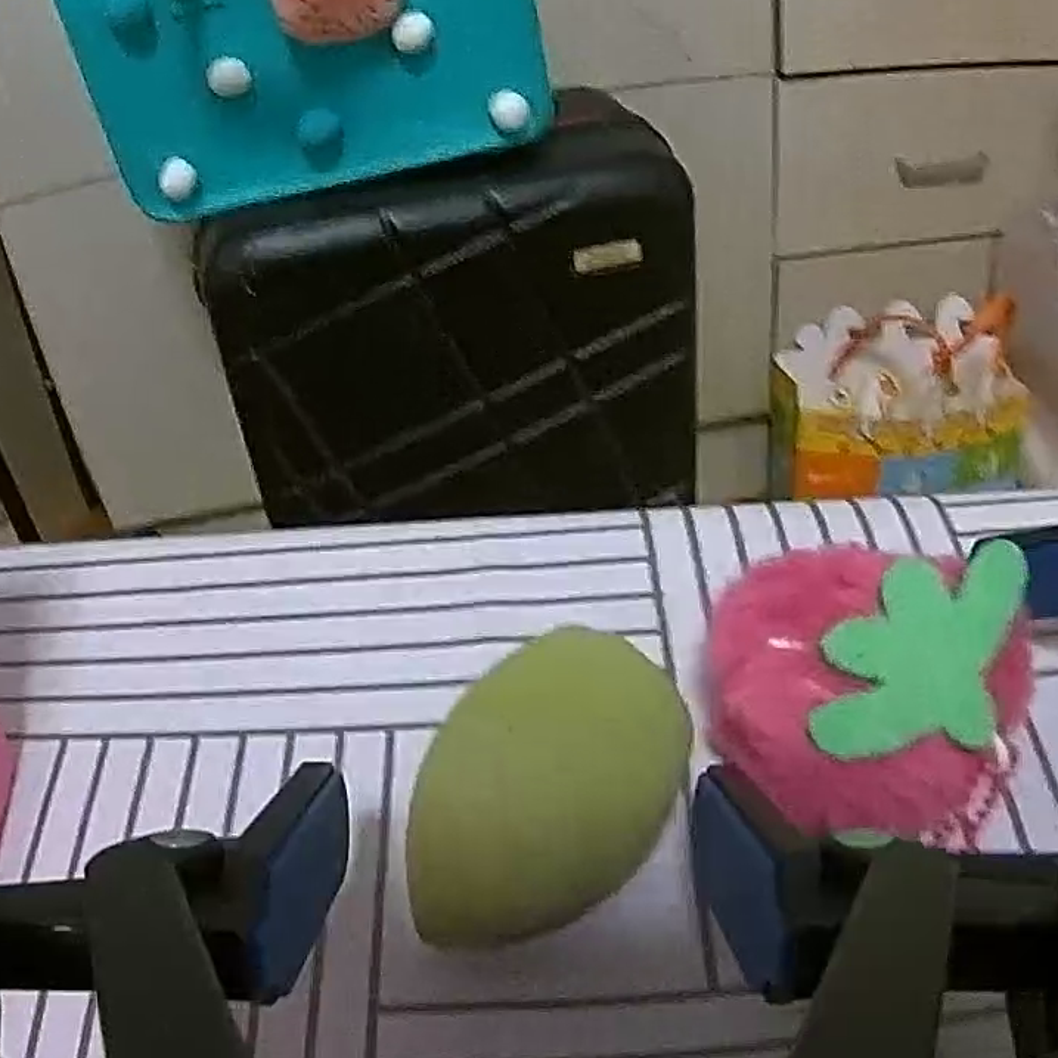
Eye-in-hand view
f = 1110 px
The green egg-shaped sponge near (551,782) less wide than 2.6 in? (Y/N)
Y

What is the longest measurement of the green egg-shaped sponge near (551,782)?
Roughly 2.2 in.

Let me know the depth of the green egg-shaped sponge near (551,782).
It's roughly 6.2 in from the lens.

